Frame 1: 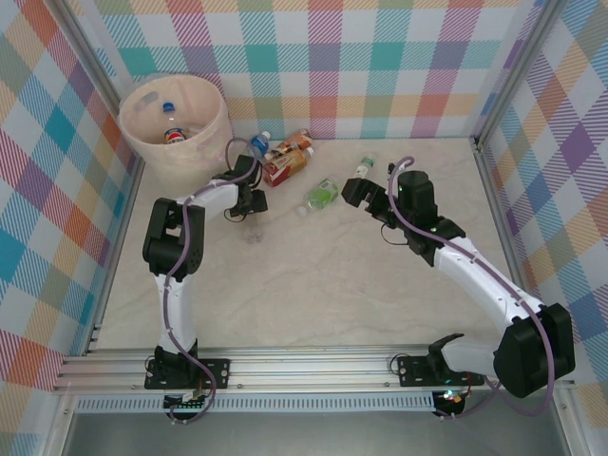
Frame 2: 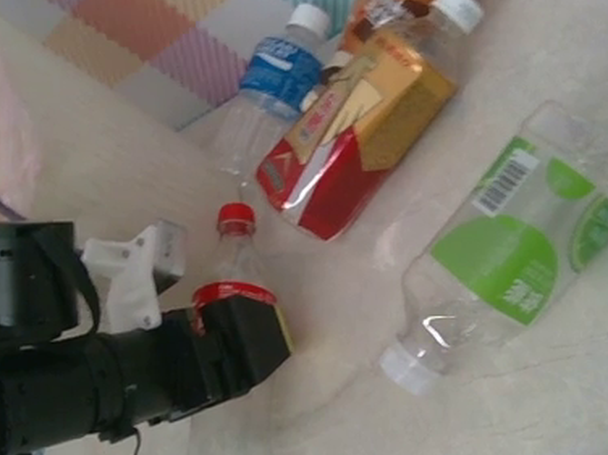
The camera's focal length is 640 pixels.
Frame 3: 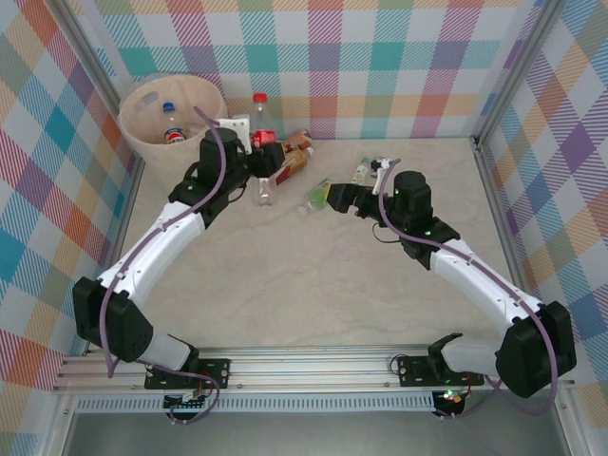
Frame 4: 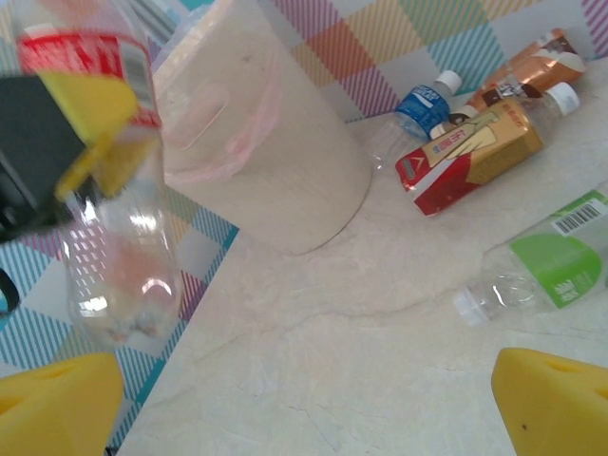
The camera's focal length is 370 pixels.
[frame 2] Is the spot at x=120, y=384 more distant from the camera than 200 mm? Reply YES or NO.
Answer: YES
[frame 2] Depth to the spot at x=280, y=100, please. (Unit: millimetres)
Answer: 519 mm
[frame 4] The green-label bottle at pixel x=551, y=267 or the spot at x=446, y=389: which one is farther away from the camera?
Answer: the spot at x=446, y=389
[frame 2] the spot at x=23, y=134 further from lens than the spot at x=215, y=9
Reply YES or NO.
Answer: NO
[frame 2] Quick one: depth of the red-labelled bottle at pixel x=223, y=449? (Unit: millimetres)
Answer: 428 mm
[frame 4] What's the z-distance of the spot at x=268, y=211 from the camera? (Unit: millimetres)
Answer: 498 mm
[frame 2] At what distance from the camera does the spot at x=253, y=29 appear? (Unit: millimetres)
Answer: 613 mm
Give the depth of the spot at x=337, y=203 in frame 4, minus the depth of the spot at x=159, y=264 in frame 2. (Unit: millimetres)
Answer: 129 mm
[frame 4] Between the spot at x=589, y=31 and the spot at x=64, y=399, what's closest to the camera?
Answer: the spot at x=64, y=399
